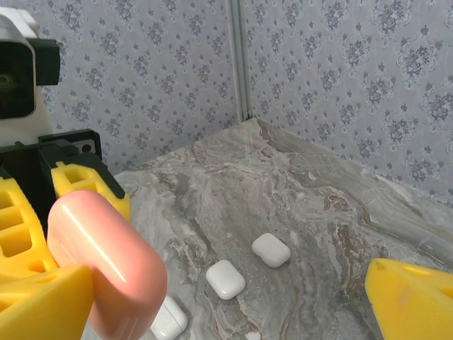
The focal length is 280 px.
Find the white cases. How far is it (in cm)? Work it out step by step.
Location: (225, 278)
Edge pixels: (214, 264), (237, 294)
Size in the image = sqrt((237 - 214)^2 + (294 - 264)^2) = 38 px
Real size ≈ 5.7 cm
Depth = focal length * real size / size in the image = 280 * 5.7 / 38 = 42.0 cm
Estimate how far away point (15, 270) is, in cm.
10.1
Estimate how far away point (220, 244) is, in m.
0.484
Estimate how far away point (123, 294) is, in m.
0.086
